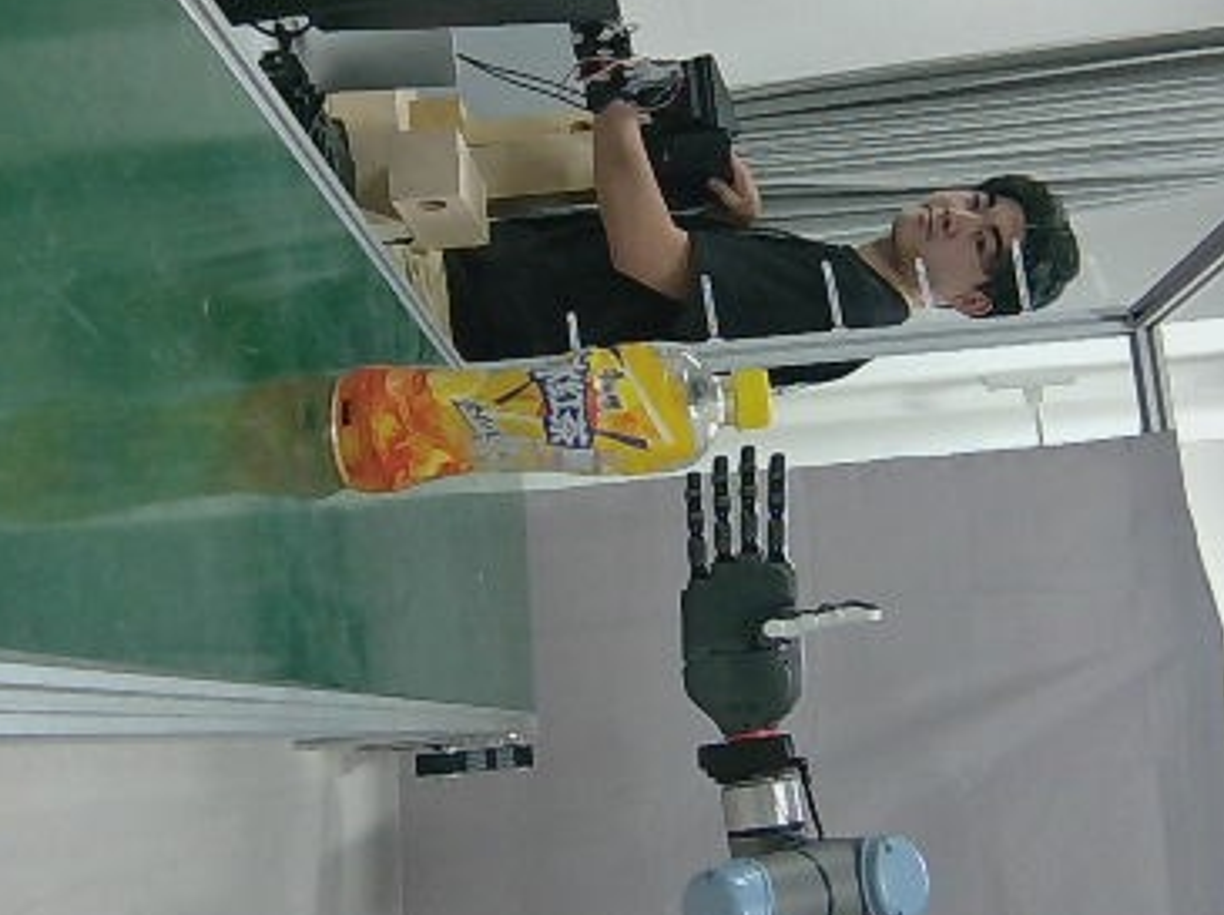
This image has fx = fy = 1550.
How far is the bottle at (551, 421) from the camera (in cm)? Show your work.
Actual size ≈ 5.8 cm
Edge pixels: (547, 359), (555, 469)
Size in the image = √((555 - 547)² + (469 - 359)²) = 110 px
Depth = focal length · actual size / size in the image = 1550 · 5.8 / 110 = 81.7 cm
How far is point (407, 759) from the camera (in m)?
1.807
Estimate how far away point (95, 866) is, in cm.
93.2
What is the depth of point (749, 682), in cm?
142.5
